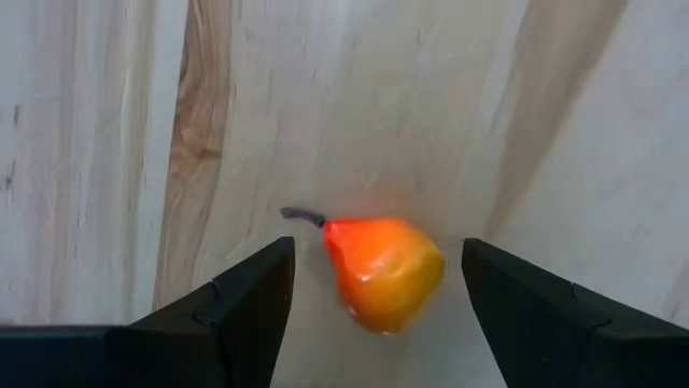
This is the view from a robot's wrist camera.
[request] Sideways move to line up with the dark stem located at (x=305, y=216), please. Give it in cm. Just the number. Positive means right.
[reply] -2.4
[request] How far ahead along the tool axis is the dark stem located at (x=305, y=216) from the TCP, in cm? Just the number.
[reply] 0.7
